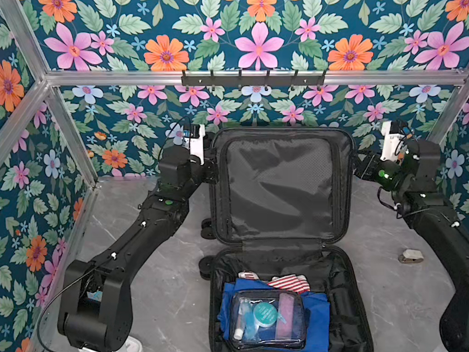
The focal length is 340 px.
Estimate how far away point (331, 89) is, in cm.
99.5
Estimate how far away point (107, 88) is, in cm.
98.1
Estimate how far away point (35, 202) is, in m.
0.938
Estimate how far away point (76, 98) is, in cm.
100.7
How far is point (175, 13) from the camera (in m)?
0.820
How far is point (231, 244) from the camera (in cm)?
92.7
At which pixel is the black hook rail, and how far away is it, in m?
(211, 79), 0.931 m
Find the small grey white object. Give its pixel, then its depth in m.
(406, 256), 0.990 m
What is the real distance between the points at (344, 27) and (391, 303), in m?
0.744
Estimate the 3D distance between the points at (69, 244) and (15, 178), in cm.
31.2
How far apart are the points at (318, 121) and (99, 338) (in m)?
0.893
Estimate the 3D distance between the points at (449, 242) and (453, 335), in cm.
14.6
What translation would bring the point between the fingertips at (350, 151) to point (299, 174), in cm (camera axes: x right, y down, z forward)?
-12.1, 5.4, 4.9
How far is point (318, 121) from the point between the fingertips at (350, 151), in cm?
27.3
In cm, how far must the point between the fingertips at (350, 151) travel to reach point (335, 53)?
28.2
